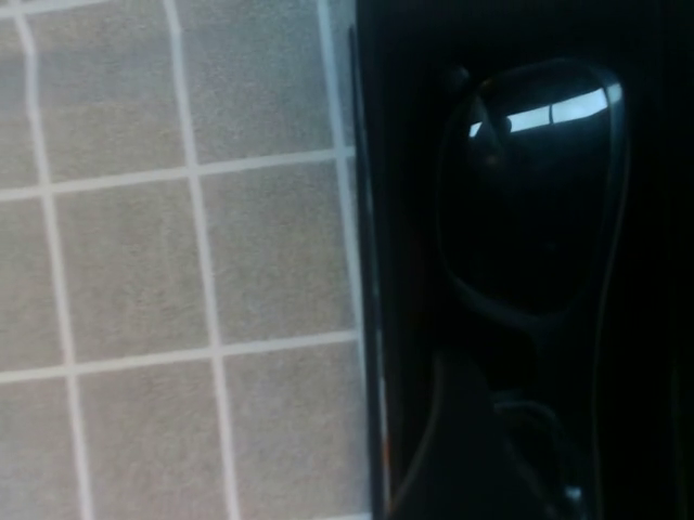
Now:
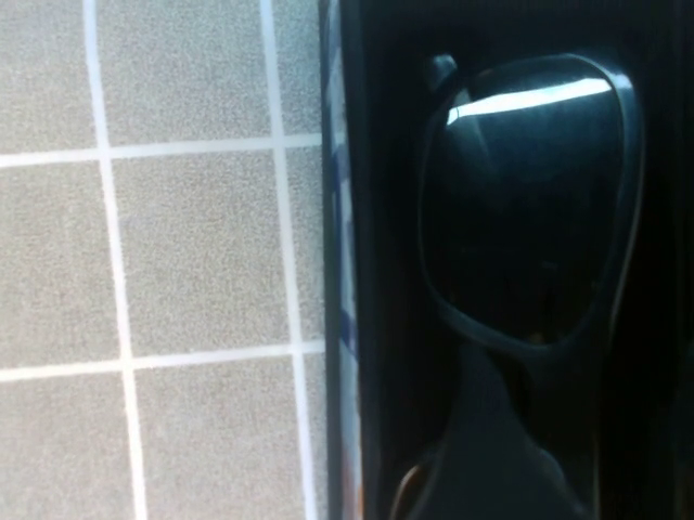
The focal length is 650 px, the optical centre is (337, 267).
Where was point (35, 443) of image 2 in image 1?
[139, 422]
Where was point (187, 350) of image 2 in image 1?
[266, 338]
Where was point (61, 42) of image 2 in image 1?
[155, 79]
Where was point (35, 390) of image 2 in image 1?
[139, 376]
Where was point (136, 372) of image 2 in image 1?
[223, 358]
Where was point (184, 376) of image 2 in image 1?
[265, 361]
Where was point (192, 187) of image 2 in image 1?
[267, 196]
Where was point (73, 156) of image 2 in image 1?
[167, 174]
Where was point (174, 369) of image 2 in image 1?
[255, 356]
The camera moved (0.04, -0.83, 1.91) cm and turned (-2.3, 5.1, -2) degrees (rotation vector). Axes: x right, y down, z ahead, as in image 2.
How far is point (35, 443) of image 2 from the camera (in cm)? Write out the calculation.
In image 1: (139, 422)
Lens distortion: small
Corrected for the turn = (139, 422) rotated by (2.3, -5.1, 2) degrees = (71, 391)
Shift in y = 391 - 443 = -52 px
Pixels from centre = 391 - 267 = 124 px
Depth = (focal length · move down - pixels from centre · move ahead) / shift = (650 · (-0.83) - 124 · 1.91) / (-52) = (-539.5 - 236.84) / (-52) = -776.34 / (-52) = 14.9 cm
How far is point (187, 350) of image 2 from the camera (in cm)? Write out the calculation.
In image 1: (266, 338)
Lens distortion: small
Corrected for the turn = (266, 338) rotated by (2.3, -5.1, 2) degrees = (205, 309)
Shift in y = 309 - 350 = -41 px
Pixels from centre = 309 - 267 = 42 px
Depth = (focal length · move down - pixels from centre · move ahead) / shift = (650 · (-0.83) - 42 · 1.91) / (-41) = (-539.5 - 80.22) / (-41) = -619.72 / (-41) = 15.1 cm
